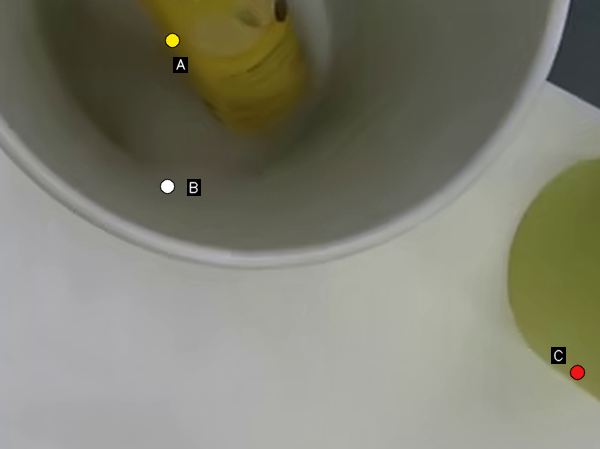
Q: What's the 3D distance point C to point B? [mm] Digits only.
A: 260
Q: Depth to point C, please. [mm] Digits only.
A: 456
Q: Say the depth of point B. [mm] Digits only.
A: 404
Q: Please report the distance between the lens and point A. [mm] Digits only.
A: 376
